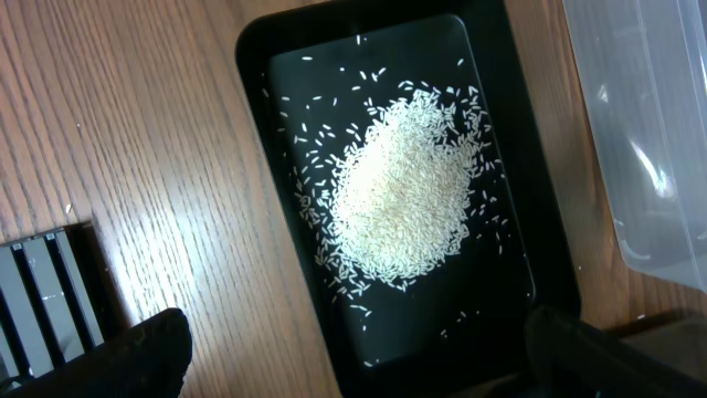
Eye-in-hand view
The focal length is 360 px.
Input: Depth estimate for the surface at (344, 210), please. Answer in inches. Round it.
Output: 11 in.
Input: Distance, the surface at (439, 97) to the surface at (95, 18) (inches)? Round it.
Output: 10 in.
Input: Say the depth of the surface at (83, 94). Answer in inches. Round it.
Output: 10 in.
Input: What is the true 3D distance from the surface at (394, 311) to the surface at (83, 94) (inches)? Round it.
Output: 11 in.
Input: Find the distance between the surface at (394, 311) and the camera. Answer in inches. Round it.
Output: 11 in.
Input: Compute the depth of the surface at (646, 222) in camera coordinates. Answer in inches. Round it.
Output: 11 in.
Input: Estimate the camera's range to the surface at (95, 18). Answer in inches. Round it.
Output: 10 in.
